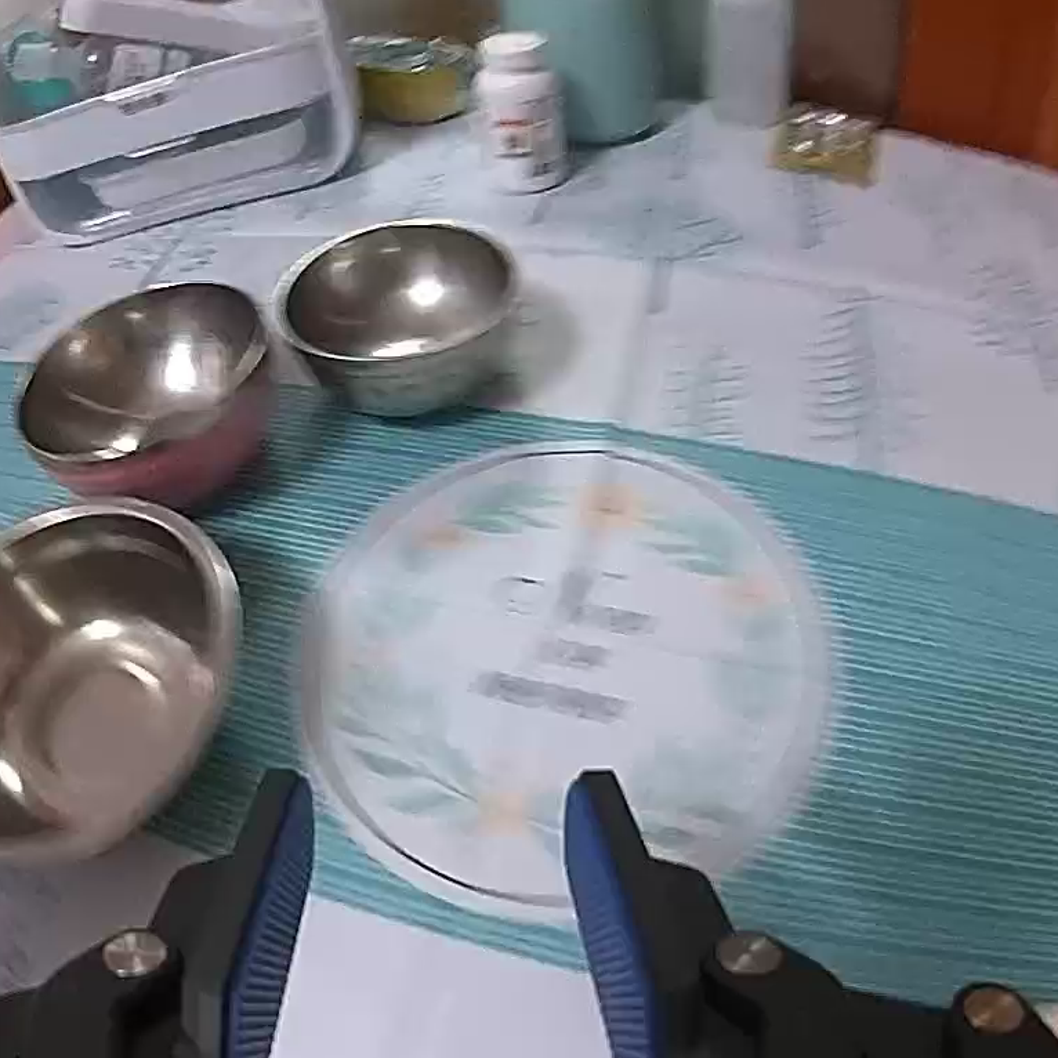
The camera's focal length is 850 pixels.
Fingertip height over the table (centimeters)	14.6
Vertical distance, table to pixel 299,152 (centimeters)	2.7
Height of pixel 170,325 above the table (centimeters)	5.4
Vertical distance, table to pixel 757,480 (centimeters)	0.0
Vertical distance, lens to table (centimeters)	27.1
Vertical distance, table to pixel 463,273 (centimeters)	4.4
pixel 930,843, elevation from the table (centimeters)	0.0
